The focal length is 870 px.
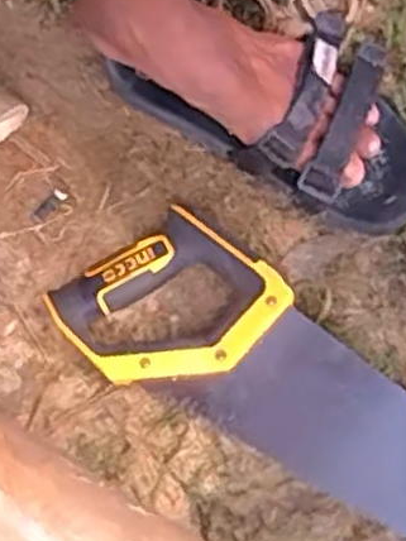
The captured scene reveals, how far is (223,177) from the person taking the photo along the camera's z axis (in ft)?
2.319

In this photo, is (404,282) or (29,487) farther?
(404,282)

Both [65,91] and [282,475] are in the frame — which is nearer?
[282,475]

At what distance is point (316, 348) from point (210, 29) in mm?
240

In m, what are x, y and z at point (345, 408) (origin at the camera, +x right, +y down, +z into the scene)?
(0.100, 0.097, 0.609)

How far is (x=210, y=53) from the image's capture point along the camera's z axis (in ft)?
2.001

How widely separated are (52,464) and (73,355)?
0.171m

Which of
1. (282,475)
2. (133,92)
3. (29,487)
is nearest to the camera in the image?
(29,487)

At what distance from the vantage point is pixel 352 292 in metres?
0.663

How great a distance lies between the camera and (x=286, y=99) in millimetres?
658

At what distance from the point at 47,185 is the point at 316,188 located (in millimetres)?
219

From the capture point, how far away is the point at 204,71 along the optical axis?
24.05 inches

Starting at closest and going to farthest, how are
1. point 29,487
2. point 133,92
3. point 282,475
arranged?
point 29,487 → point 282,475 → point 133,92

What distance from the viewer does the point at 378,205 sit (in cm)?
66.7

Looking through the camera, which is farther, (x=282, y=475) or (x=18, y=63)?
(x=18, y=63)

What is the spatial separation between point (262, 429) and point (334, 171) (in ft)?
0.652

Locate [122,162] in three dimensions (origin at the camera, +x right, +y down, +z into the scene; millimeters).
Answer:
(-67, -89, 713)

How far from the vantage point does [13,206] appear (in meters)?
0.701

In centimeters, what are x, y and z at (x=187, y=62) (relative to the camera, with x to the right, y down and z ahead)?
(-1.1, -14.6, 60.4)

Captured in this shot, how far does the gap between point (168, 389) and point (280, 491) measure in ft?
0.347

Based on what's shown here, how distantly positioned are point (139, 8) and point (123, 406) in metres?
0.284

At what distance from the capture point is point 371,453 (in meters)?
0.596

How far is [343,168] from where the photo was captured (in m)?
0.656
